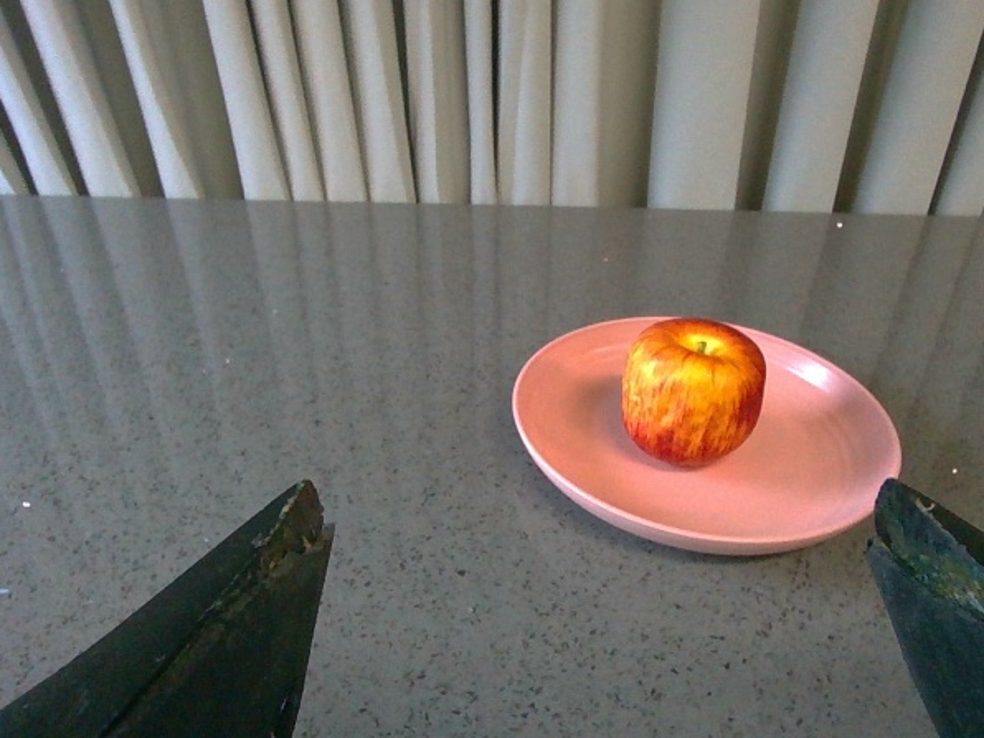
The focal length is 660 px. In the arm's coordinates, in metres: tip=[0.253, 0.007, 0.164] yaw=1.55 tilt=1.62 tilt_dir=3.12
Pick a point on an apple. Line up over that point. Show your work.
Apple: pixel (694, 388)
Where the gripper would land: below the image
Offset right in the image ≈ 0.069 m
Offset up in the image ≈ 0.176 m
Image right, in the arm's axes = (cos(yaw), sin(yaw)) = (cos(1.55), sin(1.55)) = (0.021, 1.000)
Image up, in the arm's axes = (-sin(yaw), cos(yaw)) = (-1.000, 0.021)
Move = offset right × image right + offset up × image up = 0.069 × (0.021, 1.000) + 0.176 × (-1.000, 0.021) = (-0.175, 0.073) m
Target = tip + move = (0.253, 0.007) + (-0.175, 0.073) = (0.078, 0.080) m
Distance to move = √((-0.175)² + 0.073²) = 0.190 m
Lined up already (within 0.02 m)? 0.190 ≥ 0.02, so no
